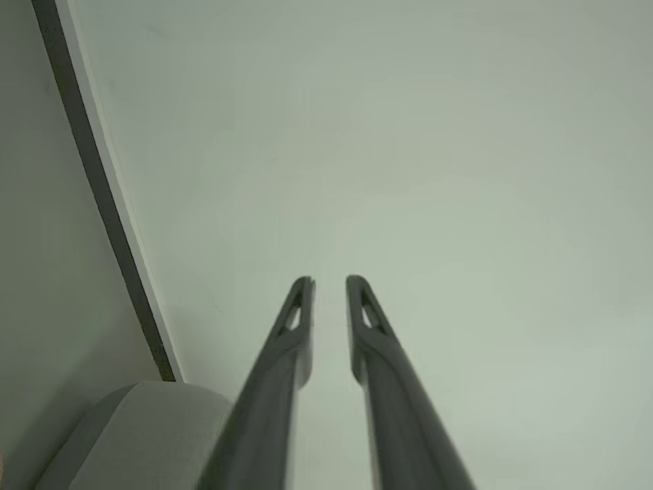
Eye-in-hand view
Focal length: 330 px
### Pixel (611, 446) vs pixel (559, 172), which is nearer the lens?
Pixel (559, 172)

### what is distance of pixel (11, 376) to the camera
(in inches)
19.2 inches

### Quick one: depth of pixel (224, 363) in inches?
35.7 inches

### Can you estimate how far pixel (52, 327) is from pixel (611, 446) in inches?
61.2 inches

